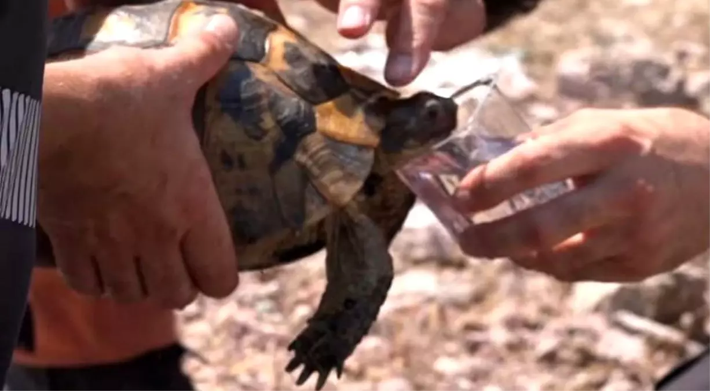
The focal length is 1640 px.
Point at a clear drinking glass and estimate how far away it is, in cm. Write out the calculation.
Location: (469, 152)
Edges: (440, 222), (503, 94)
Size in the image = sqrt((503 - 440)^2 + (222 - 94)^2) = 143 px
Real size ≈ 6.5 cm
Depth = focal length * real size / size in the image = 1640 * 6.5 / 143 = 74.5 cm
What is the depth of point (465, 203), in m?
0.716
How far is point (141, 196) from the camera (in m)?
0.669
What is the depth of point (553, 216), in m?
0.716
